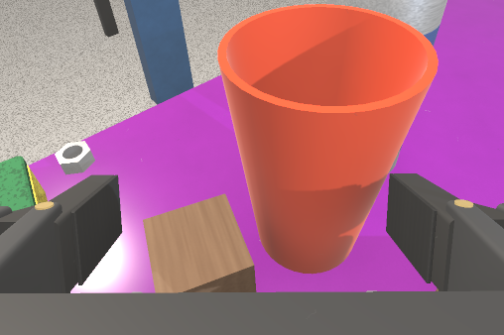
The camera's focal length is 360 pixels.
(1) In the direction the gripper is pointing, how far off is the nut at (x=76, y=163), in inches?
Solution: approx. 3.5 inches
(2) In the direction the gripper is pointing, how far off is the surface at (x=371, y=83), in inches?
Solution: approx. 1.0 inches
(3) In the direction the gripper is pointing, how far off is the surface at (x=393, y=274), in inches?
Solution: approx. 1.1 inches
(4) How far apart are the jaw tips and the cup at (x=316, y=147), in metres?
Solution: approx. 0.042 metres
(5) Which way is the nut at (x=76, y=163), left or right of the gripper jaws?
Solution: left
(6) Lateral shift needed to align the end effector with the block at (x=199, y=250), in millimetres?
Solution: left: 22 millimetres
